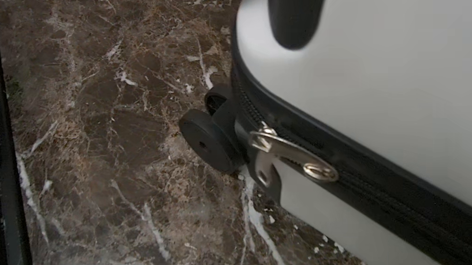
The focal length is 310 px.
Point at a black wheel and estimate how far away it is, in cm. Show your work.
Location: (205, 138)
Edge pixels: (185, 113), (234, 171)
Apparent span = √((234 − 185)² + (171 − 113)²) = 76 px
True span ≈ 5.4 cm
Depth = focal length × true span ÷ apparent span = 310 × 5.4 ÷ 76 = 22.0 cm
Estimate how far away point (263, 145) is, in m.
0.141
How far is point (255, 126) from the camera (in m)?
0.144
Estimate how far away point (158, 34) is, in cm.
37.2
